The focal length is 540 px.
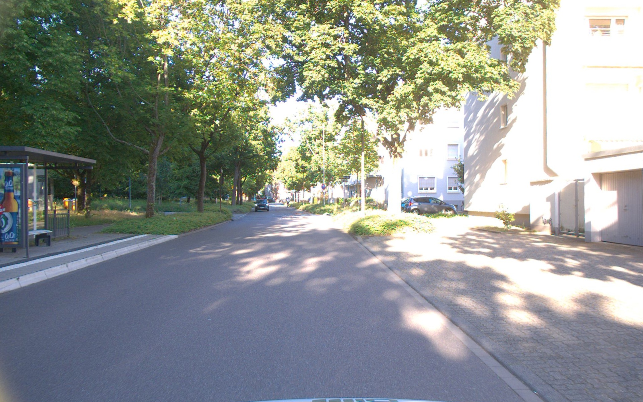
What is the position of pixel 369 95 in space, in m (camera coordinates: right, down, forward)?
(1.69, -3.80, 21.20)

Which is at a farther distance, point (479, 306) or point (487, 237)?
point (487, 237)

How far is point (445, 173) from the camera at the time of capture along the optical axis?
5369 cm

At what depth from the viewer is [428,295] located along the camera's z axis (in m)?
8.52

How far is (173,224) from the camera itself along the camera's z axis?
74.2 feet

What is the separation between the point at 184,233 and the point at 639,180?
16.7m

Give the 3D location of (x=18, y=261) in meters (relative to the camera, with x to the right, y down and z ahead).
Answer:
(-6.70, 1.32, 11.76)

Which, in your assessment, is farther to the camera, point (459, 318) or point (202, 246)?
point (202, 246)

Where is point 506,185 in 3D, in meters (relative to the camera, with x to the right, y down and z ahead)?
(9.15, -0.62, 27.50)

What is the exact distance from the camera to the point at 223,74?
2985 cm

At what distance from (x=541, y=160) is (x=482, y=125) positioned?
7508 mm

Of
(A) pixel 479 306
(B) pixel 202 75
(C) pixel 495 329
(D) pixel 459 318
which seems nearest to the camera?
(C) pixel 495 329

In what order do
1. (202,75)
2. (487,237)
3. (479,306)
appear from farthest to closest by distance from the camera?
1. (202,75)
2. (487,237)
3. (479,306)

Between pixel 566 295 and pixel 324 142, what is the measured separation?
60.8m

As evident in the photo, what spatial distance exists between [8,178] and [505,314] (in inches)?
447

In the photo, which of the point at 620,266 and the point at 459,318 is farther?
the point at 620,266

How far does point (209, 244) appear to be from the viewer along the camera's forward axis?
56.9 ft

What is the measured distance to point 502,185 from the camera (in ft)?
91.9

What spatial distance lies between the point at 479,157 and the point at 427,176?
22.4m

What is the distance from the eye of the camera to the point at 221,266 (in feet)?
38.5

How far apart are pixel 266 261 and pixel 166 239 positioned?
8.31m

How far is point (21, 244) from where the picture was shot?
41.2 feet

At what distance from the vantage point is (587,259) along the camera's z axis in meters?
11.8
